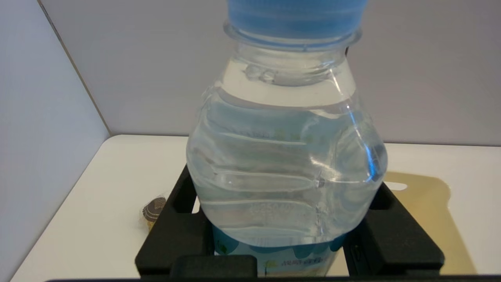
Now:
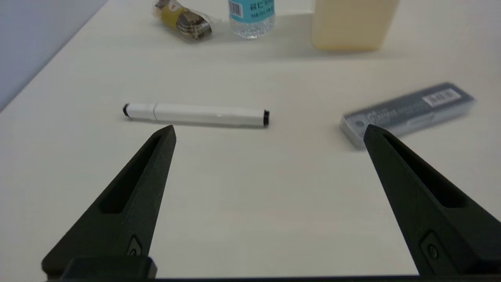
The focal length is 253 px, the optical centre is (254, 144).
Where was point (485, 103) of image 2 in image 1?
out of view
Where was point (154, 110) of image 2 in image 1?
out of view
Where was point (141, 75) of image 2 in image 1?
out of view
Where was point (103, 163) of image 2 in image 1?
out of view
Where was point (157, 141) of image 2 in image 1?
on the gripper
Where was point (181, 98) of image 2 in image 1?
out of view
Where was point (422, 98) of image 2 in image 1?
out of view
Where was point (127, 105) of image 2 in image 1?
out of view
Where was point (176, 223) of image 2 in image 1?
out of view
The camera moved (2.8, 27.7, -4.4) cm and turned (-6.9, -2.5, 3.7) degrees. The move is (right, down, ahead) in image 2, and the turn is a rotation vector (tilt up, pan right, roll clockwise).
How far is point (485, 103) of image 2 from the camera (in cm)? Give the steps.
Same point in image 1: out of view, so can't triangulate
Depth by eye ≈ 25.0 cm
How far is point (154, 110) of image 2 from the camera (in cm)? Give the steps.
Same point in image 1: out of view, so can't triangulate
Depth by eye ≈ 25.9 cm
